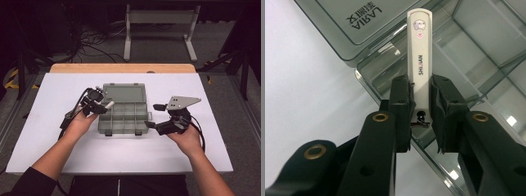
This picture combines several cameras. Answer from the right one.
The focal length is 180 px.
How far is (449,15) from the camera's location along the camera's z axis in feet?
0.500

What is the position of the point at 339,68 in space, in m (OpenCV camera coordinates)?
(-0.047, -0.025, 0.152)

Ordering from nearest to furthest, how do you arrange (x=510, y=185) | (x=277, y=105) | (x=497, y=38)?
1. (x=510, y=185)
2. (x=497, y=38)
3. (x=277, y=105)

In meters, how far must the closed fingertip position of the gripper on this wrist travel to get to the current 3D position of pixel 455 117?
0.041

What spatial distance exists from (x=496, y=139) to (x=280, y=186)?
0.205 ft

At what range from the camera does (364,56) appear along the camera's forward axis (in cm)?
10.8

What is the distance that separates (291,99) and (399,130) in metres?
0.115

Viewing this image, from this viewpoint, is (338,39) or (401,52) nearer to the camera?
(338,39)

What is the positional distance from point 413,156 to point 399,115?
0.258ft

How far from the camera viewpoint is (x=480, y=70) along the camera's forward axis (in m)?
0.146

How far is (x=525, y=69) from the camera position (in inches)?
4.83

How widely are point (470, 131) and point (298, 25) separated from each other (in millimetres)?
165

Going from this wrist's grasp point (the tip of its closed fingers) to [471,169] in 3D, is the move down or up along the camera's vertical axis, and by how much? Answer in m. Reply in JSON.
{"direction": "down", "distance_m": 0.020}

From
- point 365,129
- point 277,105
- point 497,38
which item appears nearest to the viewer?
point 365,129

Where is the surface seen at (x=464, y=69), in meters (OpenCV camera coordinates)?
(0.059, -0.024, 0.146)

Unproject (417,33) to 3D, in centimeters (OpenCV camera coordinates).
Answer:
(1.1, -3.4, 9.1)

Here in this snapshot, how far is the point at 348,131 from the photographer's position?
0.144m

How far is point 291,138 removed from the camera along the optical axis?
144 mm

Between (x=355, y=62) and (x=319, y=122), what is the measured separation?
63 mm

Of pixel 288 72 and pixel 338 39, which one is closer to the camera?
pixel 338 39

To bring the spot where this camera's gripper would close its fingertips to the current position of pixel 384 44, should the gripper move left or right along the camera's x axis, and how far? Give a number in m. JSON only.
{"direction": "left", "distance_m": 0.025}

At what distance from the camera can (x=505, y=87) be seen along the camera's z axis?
0.470 feet

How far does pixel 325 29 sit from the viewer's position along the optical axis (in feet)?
0.443

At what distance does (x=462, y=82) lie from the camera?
109mm

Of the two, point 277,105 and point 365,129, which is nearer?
point 365,129

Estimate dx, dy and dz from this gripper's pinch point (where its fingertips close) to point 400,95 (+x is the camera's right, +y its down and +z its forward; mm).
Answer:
(-16, -8, -34)

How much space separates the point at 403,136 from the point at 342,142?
3.37 inches
